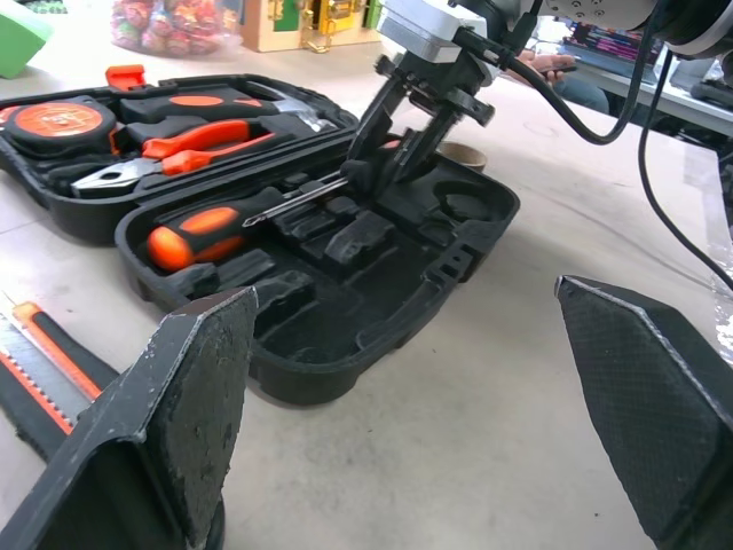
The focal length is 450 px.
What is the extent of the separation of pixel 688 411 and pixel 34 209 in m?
0.296

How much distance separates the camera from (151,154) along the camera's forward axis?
0.273 m

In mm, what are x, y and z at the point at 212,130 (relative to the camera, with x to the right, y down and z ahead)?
(-105, -99, 309)

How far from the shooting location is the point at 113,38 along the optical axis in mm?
503

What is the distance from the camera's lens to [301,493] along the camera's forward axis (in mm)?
160

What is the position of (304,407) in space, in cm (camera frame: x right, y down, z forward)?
(-2.6, 5.5, 18.7)

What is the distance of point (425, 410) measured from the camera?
19.9cm

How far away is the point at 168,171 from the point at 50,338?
0.122 m

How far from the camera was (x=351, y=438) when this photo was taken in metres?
0.181

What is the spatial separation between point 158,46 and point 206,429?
54.5cm

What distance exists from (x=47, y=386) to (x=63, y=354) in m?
0.014

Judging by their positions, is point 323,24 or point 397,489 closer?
point 397,489

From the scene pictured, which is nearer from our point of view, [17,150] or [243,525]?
[243,525]

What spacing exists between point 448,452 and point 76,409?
140 millimetres

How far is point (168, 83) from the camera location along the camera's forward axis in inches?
14.09

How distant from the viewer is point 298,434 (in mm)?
177

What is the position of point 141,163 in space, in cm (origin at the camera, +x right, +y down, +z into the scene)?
(-13.0, -6.4, 26.2)

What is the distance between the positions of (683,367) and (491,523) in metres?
0.130

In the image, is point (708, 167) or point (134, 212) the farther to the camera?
point (708, 167)

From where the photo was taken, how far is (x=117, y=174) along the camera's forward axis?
0.248 m

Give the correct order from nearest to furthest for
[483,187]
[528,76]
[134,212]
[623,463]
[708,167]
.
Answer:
[623,463] → [134,212] → [528,76] → [483,187] → [708,167]

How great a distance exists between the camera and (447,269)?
0.243m

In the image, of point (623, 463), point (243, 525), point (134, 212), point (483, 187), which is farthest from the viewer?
point (483, 187)
